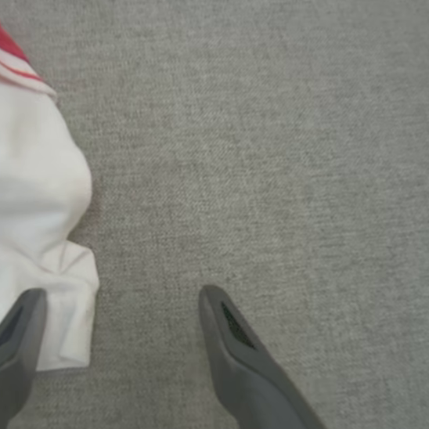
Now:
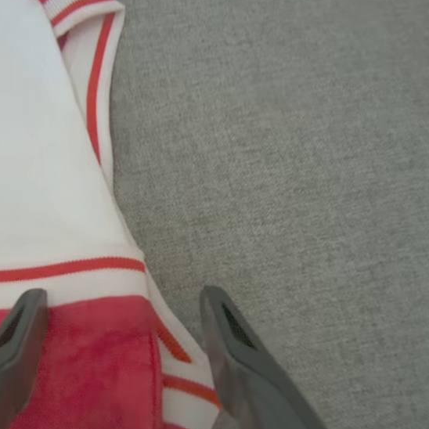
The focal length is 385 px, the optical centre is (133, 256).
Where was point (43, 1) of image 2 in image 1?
out of view
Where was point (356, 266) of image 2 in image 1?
[271, 5]
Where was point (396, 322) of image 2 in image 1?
[299, 39]
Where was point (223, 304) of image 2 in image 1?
on the gripper
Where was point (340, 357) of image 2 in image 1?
[252, 55]
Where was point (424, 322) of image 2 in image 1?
[322, 41]
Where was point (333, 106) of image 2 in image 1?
out of view
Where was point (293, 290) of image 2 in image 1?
[219, 14]
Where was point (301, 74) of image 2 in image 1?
out of view
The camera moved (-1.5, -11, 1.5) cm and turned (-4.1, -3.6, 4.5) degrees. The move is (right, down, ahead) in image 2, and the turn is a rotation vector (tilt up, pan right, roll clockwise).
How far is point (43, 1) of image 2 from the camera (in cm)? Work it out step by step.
Match in image 1: out of view, so can't triangulate
Depth: about 14.2 cm
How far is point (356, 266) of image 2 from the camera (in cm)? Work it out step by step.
Match in image 1: (271, 5)
Lens distortion: too large to triangulate
Depth: about 11.5 cm
